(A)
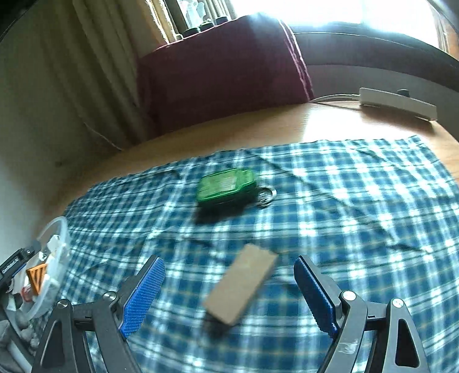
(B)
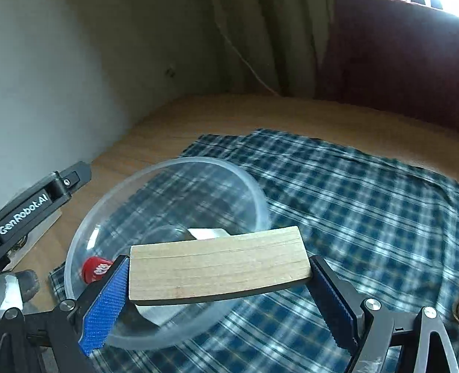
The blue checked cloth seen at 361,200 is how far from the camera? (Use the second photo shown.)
20.2 cm

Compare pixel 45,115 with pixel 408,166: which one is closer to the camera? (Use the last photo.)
Pixel 408,166

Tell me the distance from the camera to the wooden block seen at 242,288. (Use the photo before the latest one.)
11.7 cm

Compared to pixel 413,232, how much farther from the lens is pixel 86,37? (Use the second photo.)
20.4 cm

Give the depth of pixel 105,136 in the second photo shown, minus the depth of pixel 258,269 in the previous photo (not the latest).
35.8 cm

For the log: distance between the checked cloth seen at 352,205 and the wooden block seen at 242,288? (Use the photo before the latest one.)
12.2 cm

